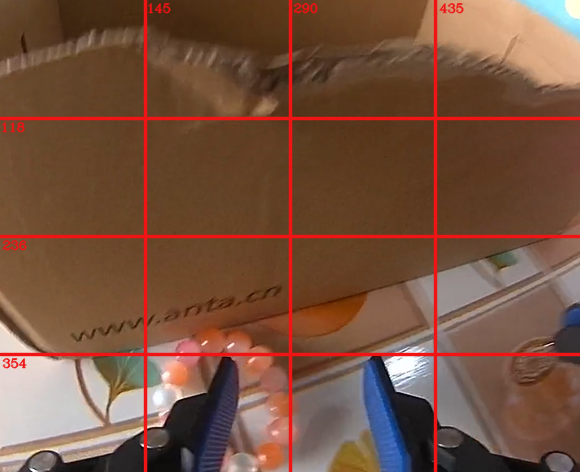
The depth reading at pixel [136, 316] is 11.6 cm.
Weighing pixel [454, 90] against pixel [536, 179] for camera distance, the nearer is pixel [454, 90].
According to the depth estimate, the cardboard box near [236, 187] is 8.7 cm from the camera.
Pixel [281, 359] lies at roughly 14.0 cm from the camera.
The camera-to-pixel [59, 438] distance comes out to 10.5 cm.
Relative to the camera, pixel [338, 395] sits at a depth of 13.3 cm.
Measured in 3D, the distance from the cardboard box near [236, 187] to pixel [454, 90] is 5.7 cm.
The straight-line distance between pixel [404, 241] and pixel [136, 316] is 9.9 cm.
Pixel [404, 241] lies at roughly 13.9 cm from the camera.
